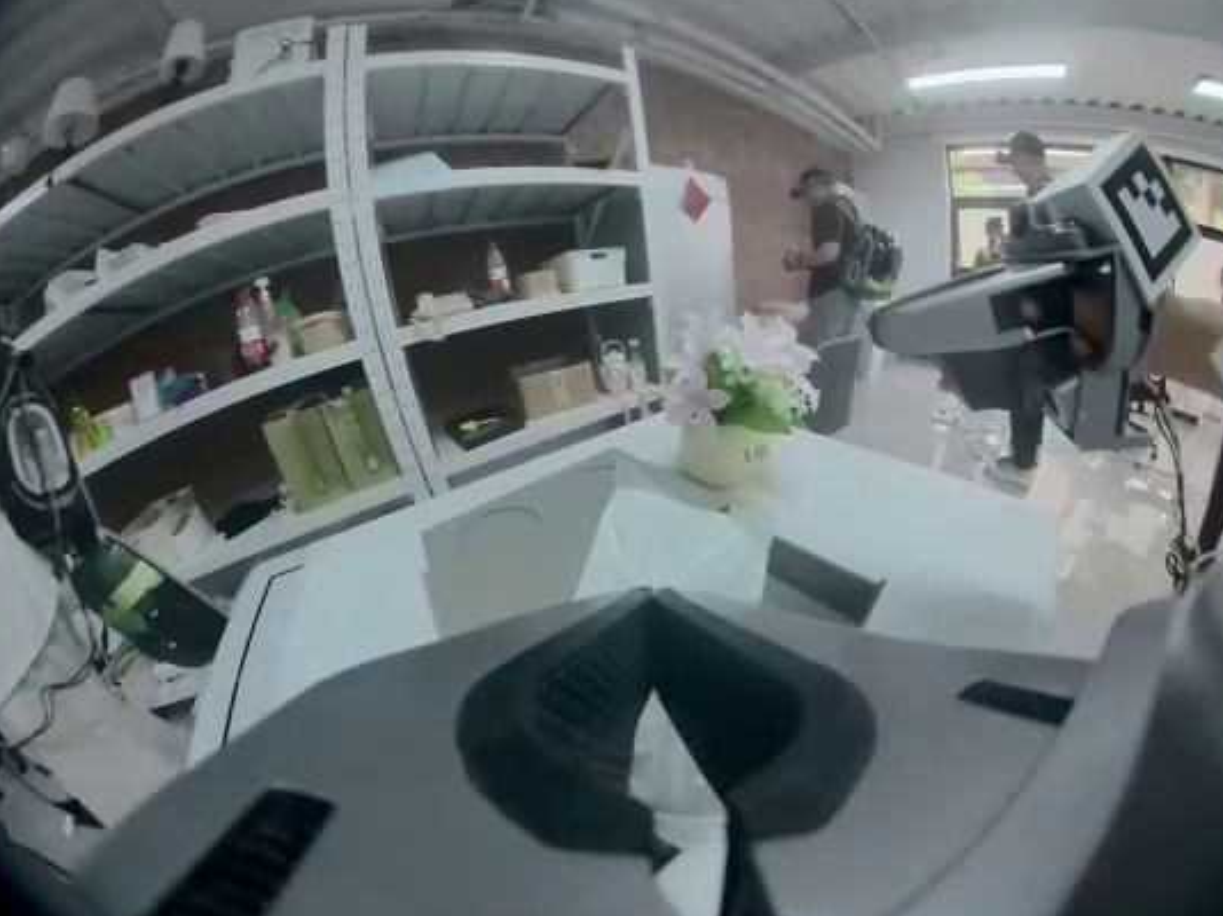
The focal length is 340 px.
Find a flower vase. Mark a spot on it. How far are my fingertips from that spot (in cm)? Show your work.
Where the fingertips would meet: at (664, 582), depth ≈ 11.0 cm
Flower vase: at (722, 456), depth ≈ 39.0 cm
Forward = object depth − fingertip depth = 39.0 − 11.0 = 28.0 cm
Right of the fingertips ≈ 8.5 cm
Down from the fingertips ≈ -1.5 cm
Straight-line distance = √(forward² + right² + down²) = √(28.0² + 8.5² + (-1.5)²) = 29.3 cm
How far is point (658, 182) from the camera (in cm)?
126.5
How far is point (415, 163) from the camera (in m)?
0.73
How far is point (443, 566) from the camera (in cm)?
25.6
